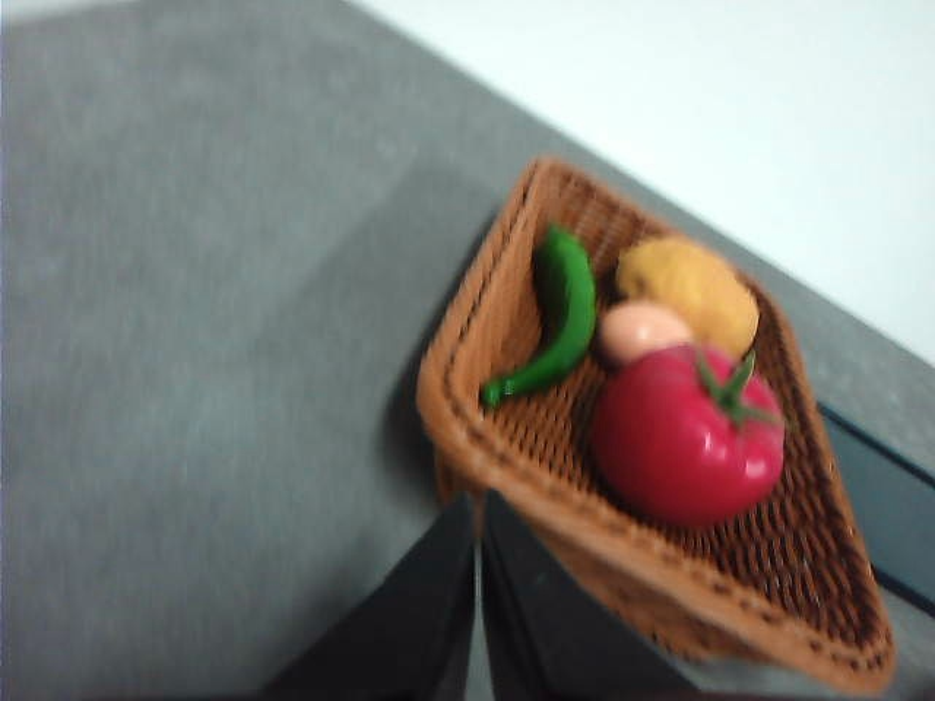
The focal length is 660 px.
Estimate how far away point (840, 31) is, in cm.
62.6
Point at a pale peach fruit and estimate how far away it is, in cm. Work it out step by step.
Pixel: (639, 330)
Endpoints: (599, 341), (676, 316)
Size in pixels = √((676 − 599)² + (341 − 316)²) = 81 px
Actual size ≈ 4.8 cm
Depth = focal length × actual size ÷ size in pixels = 660 × 4.8 ÷ 81 = 39.1 cm
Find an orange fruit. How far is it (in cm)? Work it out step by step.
Pixel: (690, 289)
Endpoints: (624, 252), (757, 325)
Size in pixels = √((757 − 624)² + (325 − 252)²) = 152 px
Actual size ≈ 9.1 cm
Depth = focal length × actual size ÷ size in pixels = 660 × 9.1 ÷ 152 = 39.5 cm
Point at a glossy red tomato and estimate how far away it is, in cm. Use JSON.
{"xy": [687, 434], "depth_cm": 26.5}
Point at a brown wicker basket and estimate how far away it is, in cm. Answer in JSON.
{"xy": [482, 438], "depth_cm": 21.1}
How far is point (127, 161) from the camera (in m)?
0.313
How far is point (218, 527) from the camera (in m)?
0.211
